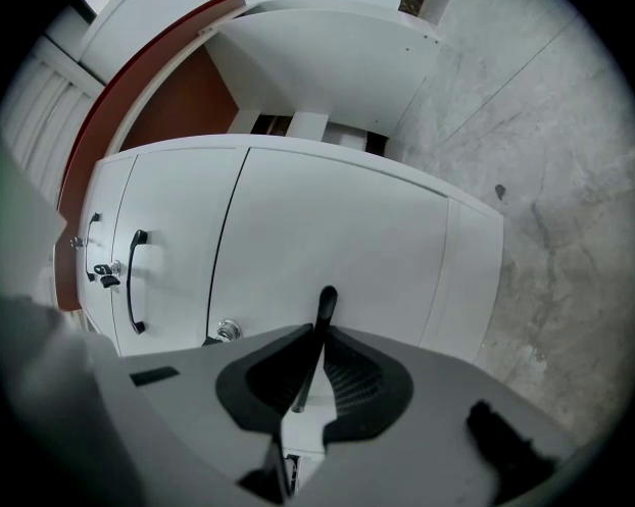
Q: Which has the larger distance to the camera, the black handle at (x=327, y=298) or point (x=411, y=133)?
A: Farther: point (x=411, y=133)
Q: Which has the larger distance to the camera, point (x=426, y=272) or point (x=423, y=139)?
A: Farther: point (x=423, y=139)
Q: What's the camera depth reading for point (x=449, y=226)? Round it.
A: 10 centimetres from the camera.
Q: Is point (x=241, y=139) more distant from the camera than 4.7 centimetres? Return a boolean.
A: True
